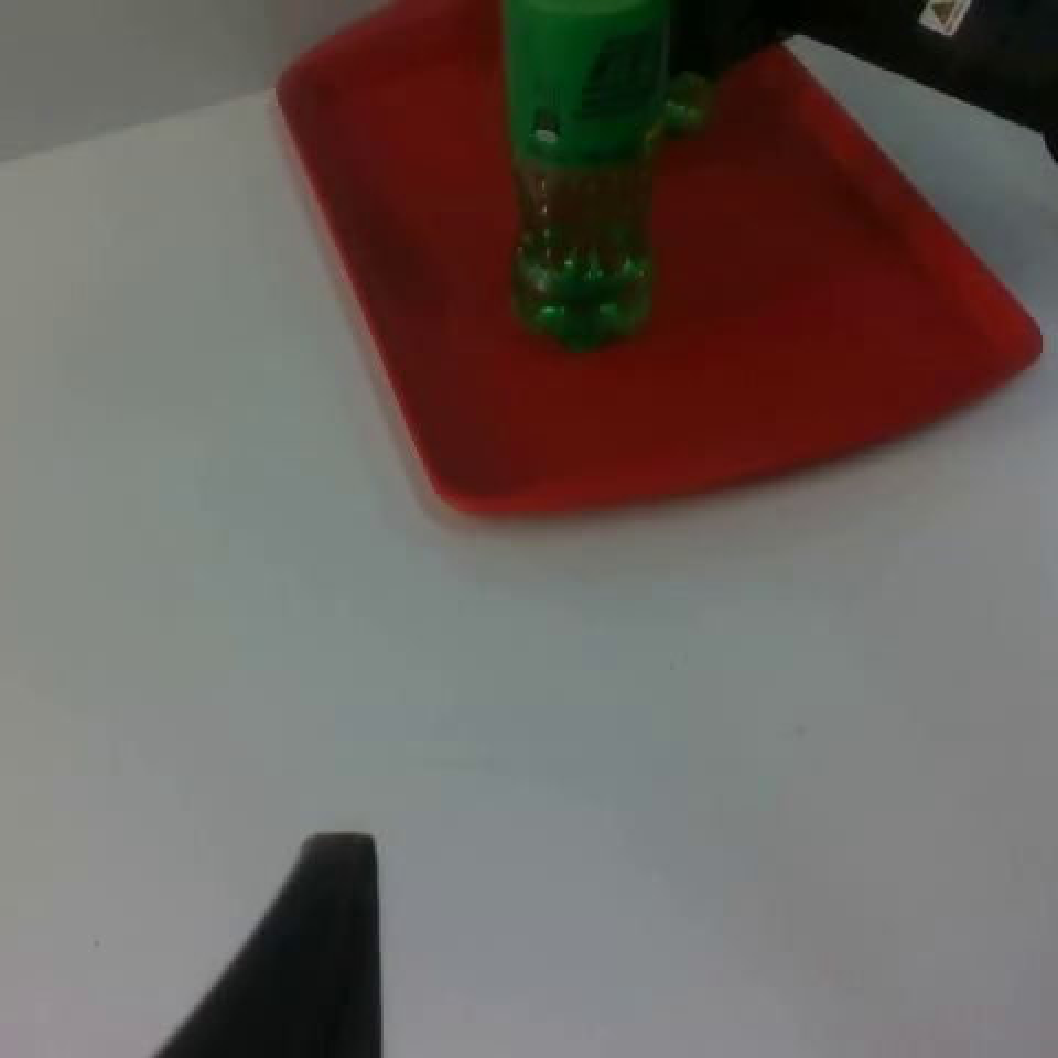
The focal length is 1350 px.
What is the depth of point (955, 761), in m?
0.447
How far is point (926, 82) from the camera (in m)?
0.533
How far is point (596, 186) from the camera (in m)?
0.523
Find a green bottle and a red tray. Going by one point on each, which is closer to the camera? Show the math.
Green bottle: at (585, 65), depth ≈ 47.6 cm
Red tray: at (825, 320), depth ≈ 58.2 cm
Depths: 47.6 < 58.2
Closer: green bottle
